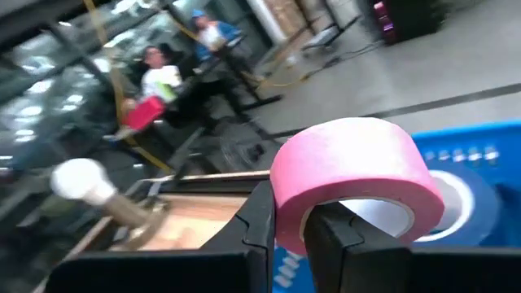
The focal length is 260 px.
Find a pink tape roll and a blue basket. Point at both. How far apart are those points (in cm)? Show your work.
Pink tape roll: at (351, 176), depth ~ 7.6 cm
Blue basket: at (480, 137), depth ~ 13.5 cm
Difference in the image plane ~ 8.8 cm
Depth difference = 13.5 - 7.6 = 5.9 cm
Straight-line distance = sqrt(difference in the image plane**2 + depth difference**2) = sqrt(8.8**2 + 5.9**2) = 10.6 cm
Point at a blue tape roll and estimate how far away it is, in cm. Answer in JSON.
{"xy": [464, 203], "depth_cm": 11.6}
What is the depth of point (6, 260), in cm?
238.8
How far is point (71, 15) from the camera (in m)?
2.948
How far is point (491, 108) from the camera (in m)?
1.343
